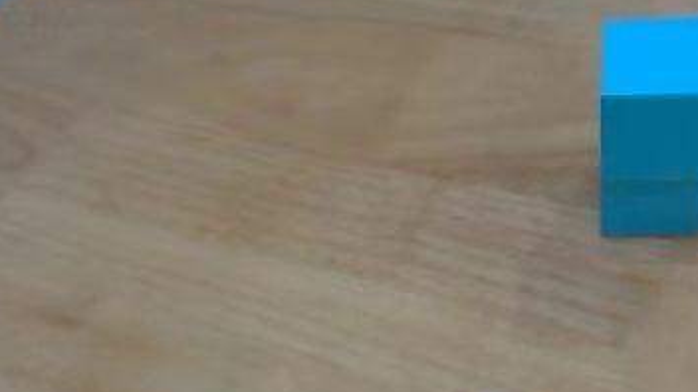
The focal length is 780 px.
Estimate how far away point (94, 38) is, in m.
0.356
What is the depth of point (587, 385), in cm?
20.9
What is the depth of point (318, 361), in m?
0.228
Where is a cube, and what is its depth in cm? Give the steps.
Position in the image: (663, 74)
Edge pixels: (663, 18), (663, 179)
Apparent size = 179 - 18 = 161 px
Actual size ≈ 4.2 cm
Distance from the camera = focal length * actual size / apparent size = 780 * 4.2 / 161 = 20.3 cm
